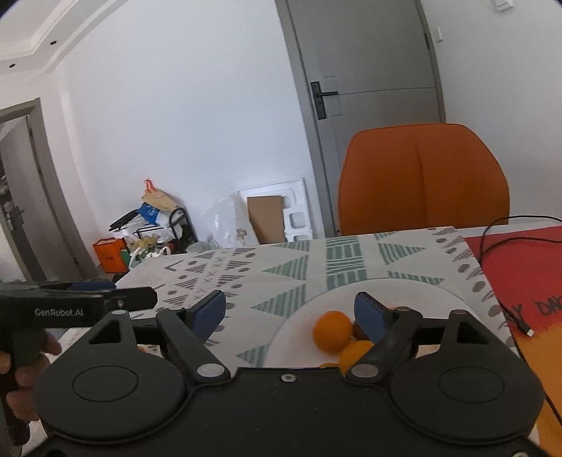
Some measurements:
Operator: whats closer to the camera the oranges seen at (333, 336) or pixel (383, 300)
Robot: the oranges seen at (333, 336)
Operator: how far apart the white plate seen at (436, 299) and pixel (278, 15)
In inches, please.
Robot: 67.4 inches
Operator: Does pixel (319, 164) or the white plate seen at (436, 299) sit farther from the camera?
Robot: pixel (319, 164)
